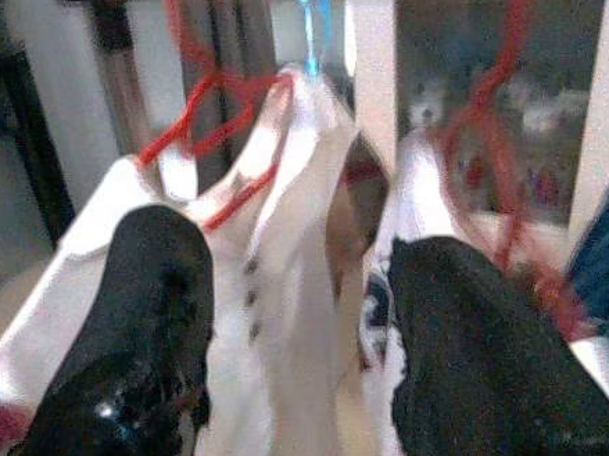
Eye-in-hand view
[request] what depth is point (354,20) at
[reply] 77.4 centimetres
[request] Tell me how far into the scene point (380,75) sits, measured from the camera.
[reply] 79.4 centimetres
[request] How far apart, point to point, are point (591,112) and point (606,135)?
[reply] 3.1 centimetres
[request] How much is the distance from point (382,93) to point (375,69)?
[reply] 3.5 centimetres
